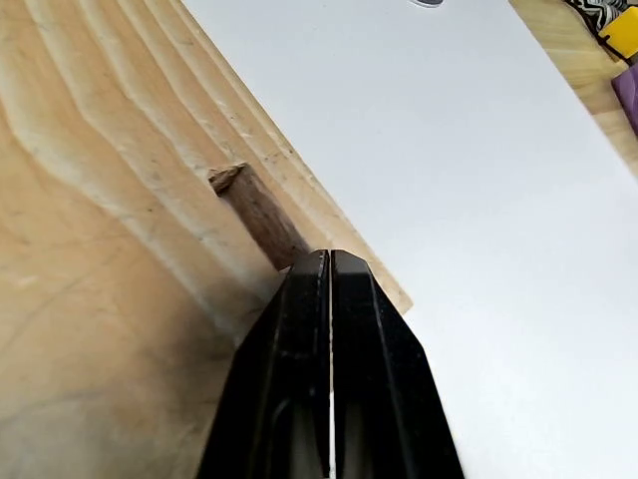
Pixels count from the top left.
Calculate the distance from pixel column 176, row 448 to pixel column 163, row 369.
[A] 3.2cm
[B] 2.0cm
B

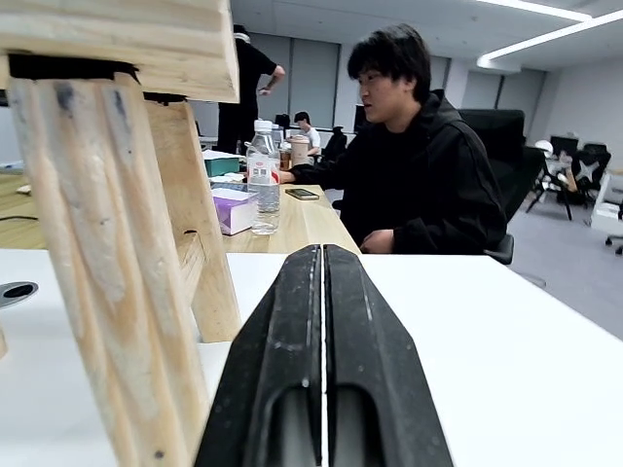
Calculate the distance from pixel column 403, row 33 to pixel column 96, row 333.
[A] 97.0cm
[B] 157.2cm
A

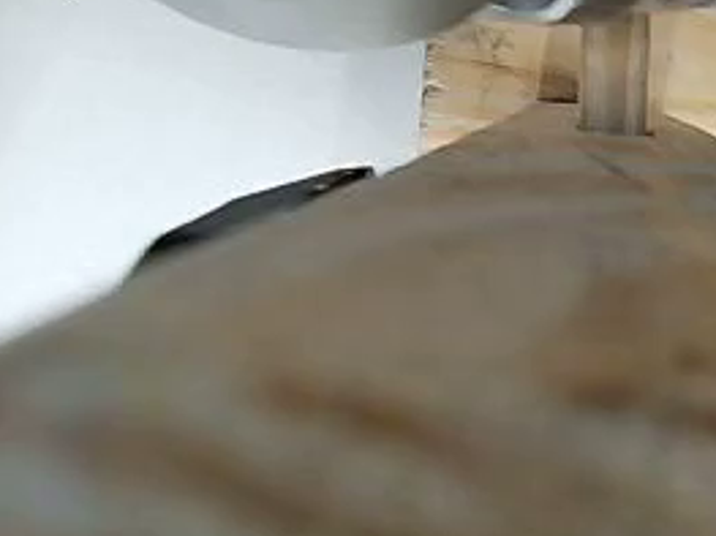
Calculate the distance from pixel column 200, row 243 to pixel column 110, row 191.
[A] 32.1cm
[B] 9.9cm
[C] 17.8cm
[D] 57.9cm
C

